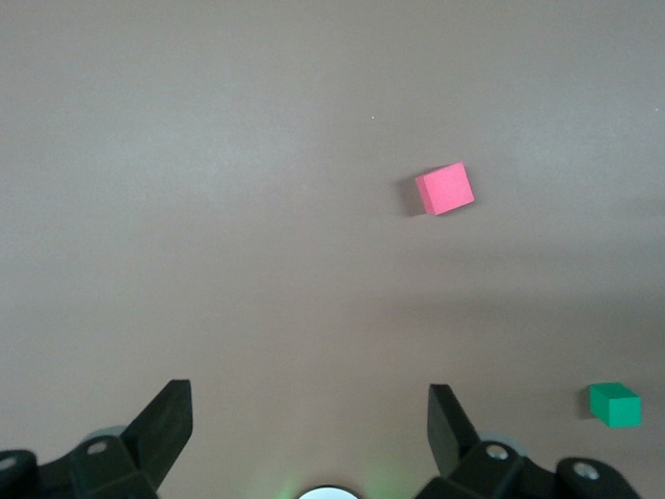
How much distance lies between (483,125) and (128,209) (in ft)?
1.90

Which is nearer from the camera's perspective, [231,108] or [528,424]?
[231,108]

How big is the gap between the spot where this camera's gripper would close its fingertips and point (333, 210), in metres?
0.50

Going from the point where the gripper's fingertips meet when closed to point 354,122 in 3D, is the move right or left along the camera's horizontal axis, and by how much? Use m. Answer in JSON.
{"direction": "right", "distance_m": 0.040}

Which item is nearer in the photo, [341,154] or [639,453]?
[341,154]

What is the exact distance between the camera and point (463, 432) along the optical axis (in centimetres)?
11.6

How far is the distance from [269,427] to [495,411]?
0.39 m

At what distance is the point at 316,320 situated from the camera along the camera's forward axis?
669 mm

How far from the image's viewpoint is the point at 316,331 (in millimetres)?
671

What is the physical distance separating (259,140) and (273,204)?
0.10 meters

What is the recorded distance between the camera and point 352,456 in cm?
70.3

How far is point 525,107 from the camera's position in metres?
0.61

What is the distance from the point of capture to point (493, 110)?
617mm

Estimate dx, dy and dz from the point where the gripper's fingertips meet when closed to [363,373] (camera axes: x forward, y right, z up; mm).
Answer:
(517, 57, -140)

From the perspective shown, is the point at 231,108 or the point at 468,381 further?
the point at 468,381

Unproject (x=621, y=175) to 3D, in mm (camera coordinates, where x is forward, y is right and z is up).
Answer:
(628, 450, 124)

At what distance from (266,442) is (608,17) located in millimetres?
868

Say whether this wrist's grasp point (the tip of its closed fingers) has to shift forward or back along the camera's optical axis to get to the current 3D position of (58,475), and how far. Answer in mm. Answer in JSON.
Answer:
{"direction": "back", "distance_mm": 63}

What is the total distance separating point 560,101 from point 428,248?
0.30 m

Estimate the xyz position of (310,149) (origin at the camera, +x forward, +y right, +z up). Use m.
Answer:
(0.629, -0.040, 0.163)

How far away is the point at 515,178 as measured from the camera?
0.63 m

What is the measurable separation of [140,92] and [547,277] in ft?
2.33

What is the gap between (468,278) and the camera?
656 millimetres

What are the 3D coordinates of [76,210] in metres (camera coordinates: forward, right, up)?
(0.647, -0.420, 0.070)

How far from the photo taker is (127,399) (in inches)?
27.30
